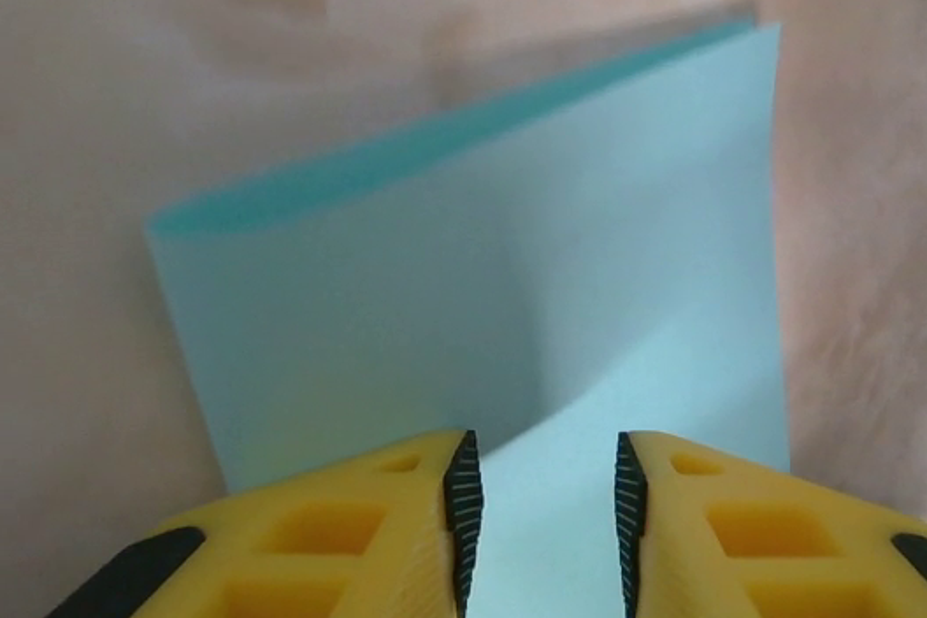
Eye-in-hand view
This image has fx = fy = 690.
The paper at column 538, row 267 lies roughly 1 in from the fingertips.
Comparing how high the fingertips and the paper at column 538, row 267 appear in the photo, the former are lower.
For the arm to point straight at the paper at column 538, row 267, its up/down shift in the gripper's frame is 1 in up.
